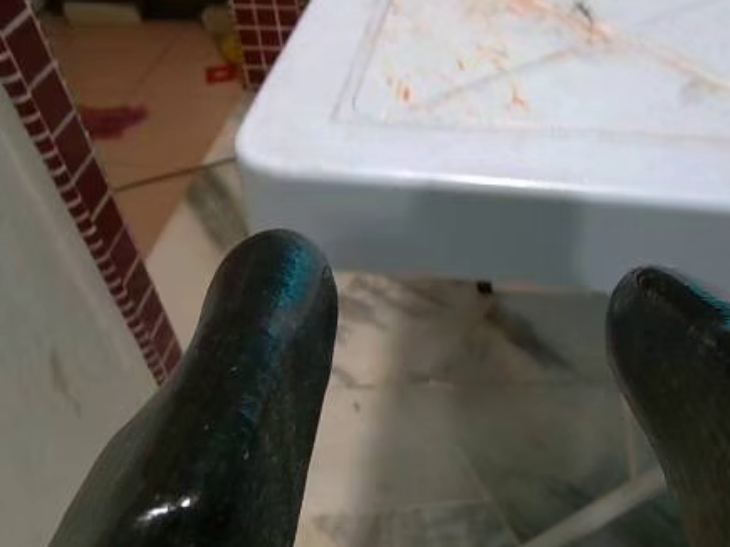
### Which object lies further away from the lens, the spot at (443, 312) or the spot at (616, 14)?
The spot at (443, 312) is farther.

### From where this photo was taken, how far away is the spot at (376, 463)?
I'd estimate 37.2 inches.

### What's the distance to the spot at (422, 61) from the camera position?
The camera is 10.8 inches from the spot at (422, 61).

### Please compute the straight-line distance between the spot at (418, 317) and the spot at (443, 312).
Roughly 1.7 inches.

